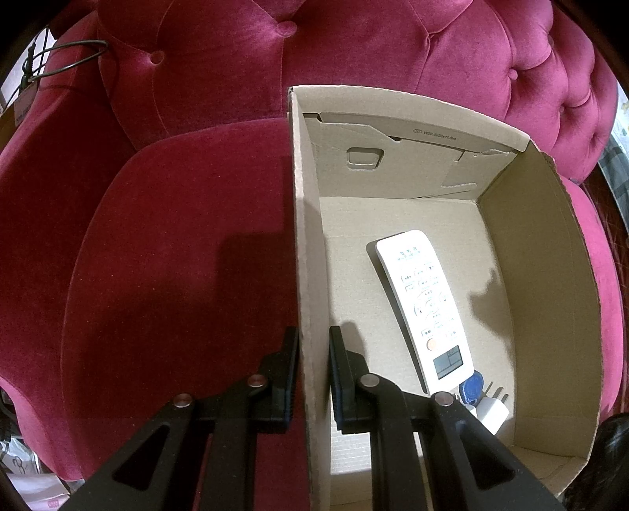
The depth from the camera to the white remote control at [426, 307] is 0.165 m.
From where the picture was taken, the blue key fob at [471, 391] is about 0.156 m away.
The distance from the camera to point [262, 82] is 0.244 m.
